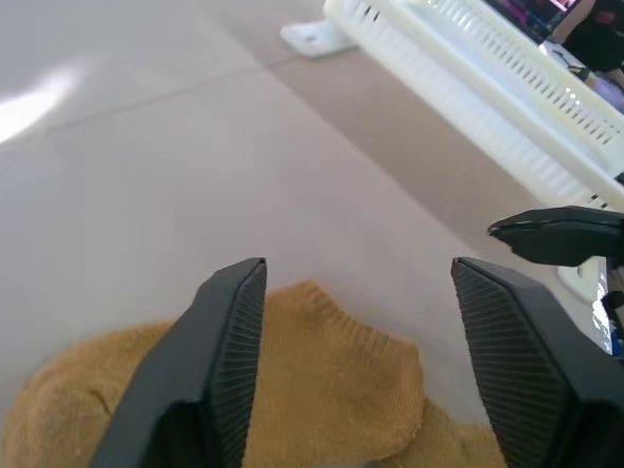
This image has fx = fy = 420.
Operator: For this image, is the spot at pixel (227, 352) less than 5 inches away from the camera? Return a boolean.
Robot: true
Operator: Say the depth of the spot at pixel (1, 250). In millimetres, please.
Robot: 178 millimetres
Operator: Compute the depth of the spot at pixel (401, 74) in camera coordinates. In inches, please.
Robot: 13.2 inches
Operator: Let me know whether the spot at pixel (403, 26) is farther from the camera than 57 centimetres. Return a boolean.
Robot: false
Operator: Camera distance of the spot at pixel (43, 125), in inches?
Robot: 9.0 inches
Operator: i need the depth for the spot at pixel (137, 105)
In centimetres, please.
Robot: 27.1 centimetres
